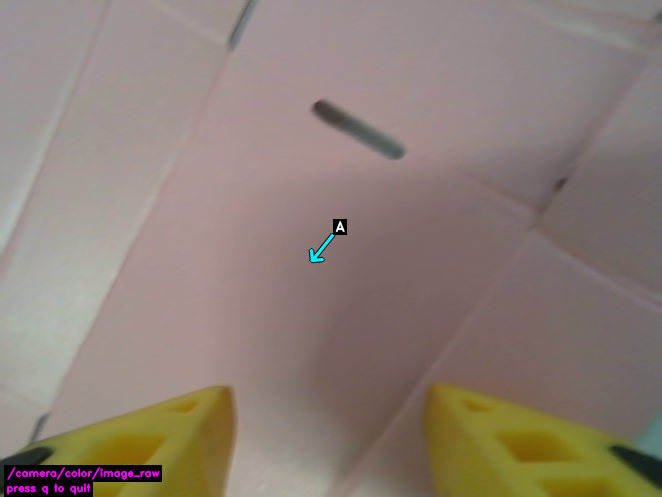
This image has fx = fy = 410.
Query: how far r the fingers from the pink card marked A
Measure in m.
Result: 0.041
